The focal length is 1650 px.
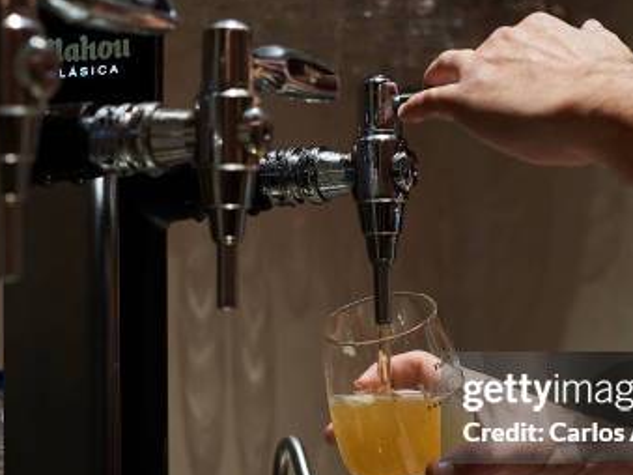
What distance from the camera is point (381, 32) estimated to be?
225 cm

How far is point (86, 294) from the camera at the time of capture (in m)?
1.12

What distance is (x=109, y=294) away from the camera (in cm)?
112

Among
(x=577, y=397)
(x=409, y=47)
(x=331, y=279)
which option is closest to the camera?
(x=577, y=397)

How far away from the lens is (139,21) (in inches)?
31.2

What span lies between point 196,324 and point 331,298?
0.49m

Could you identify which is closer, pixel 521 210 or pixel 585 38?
pixel 585 38

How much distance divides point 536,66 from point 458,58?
55 mm

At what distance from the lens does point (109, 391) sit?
43.7 inches

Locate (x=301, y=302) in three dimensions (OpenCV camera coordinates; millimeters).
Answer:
(-25, 109, 2792)

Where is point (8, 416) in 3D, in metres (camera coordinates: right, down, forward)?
(-0.21, 0.12, 1.12)

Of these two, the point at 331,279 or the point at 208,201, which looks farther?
the point at 331,279

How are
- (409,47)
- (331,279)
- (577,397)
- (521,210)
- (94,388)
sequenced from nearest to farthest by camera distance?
(94,388) < (577,397) < (409,47) < (331,279) < (521,210)

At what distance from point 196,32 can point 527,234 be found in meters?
1.65

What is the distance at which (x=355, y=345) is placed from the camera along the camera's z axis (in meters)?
1.27

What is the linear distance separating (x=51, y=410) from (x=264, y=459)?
156 centimetres

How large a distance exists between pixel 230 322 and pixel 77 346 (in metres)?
1.44

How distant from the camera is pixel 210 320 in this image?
2471 mm

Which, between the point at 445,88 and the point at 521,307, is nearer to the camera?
the point at 445,88

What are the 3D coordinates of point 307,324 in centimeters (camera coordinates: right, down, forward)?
(-2, 15, 280)

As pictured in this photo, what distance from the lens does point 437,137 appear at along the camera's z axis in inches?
141

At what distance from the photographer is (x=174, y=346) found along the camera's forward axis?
237 cm

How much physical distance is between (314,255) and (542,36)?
1.67 m
